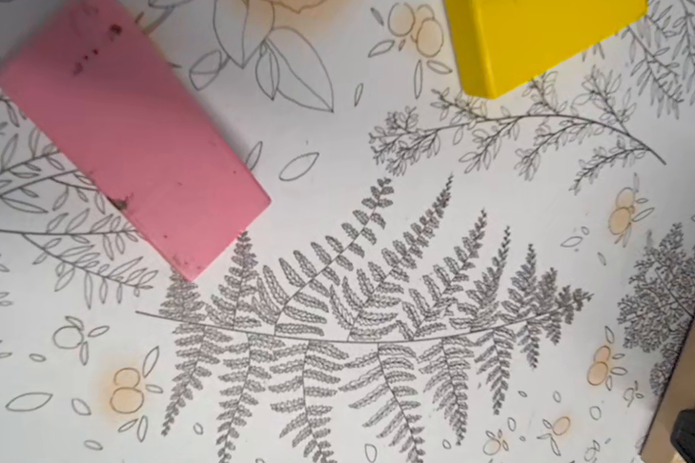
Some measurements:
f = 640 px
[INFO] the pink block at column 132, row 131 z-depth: 14 centimeters
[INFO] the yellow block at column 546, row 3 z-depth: 17 centimeters
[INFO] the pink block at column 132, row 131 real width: 3 centimeters
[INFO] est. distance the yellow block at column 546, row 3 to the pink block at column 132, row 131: 12 centimeters
